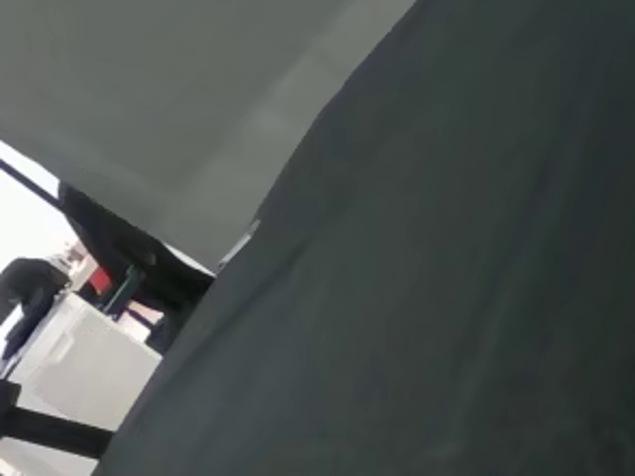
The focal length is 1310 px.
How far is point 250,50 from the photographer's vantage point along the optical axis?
6.567 ft

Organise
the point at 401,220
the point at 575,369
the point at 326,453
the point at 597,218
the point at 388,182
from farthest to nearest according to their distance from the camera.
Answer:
the point at 388,182
the point at 401,220
the point at 326,453
the point at 597,218
the point at 575,369

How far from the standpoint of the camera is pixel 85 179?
2.306 metres

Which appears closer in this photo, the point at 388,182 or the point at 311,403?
the point at 311,403

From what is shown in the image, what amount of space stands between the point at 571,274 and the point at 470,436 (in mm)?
40

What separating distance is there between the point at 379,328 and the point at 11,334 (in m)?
2.507

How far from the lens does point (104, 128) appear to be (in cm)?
218.3

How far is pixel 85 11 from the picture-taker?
1975 mm

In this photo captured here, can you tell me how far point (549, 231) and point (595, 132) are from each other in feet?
0.114

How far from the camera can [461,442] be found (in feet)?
0.867

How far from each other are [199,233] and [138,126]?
0.996ft

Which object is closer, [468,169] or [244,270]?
[468,169]

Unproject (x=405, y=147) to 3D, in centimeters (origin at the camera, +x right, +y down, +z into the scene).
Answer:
(3.7, -3.8, 54.9)

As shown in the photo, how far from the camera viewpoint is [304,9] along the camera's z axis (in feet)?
6.324

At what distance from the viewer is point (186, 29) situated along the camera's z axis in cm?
197.8

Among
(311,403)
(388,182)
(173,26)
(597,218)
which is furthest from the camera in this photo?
(173,26)

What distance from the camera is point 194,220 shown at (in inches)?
93.39

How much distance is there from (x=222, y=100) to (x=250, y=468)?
1.714m

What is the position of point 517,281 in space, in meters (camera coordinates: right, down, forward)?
(0.046, 0.010, 0.301)

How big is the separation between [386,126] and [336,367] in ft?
0.856

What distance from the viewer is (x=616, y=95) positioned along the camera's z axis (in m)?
0.332

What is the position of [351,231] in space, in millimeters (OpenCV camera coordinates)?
(14, -3, 530)

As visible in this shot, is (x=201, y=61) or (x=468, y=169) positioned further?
(x=201, y=61)
